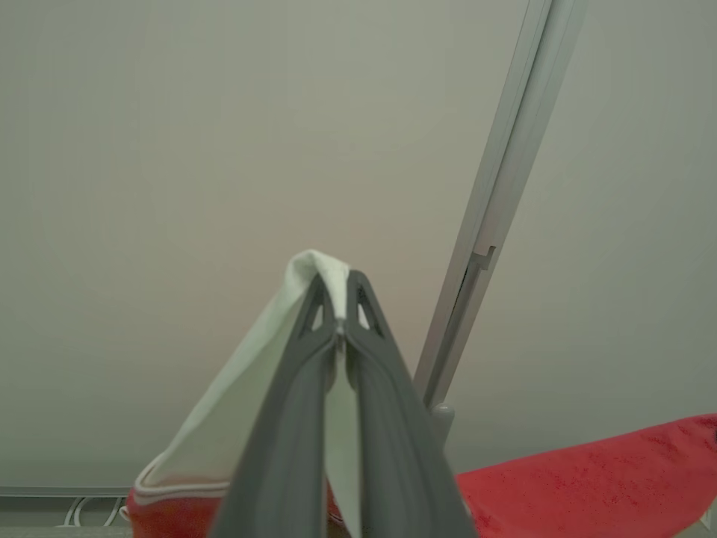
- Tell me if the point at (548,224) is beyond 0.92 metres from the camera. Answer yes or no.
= no
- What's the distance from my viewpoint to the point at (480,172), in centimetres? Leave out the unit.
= 45.3
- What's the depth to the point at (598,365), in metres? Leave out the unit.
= 0.631
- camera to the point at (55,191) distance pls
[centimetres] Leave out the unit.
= 35.7
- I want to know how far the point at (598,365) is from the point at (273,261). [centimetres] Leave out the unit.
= 57.4
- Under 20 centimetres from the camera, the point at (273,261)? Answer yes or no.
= no
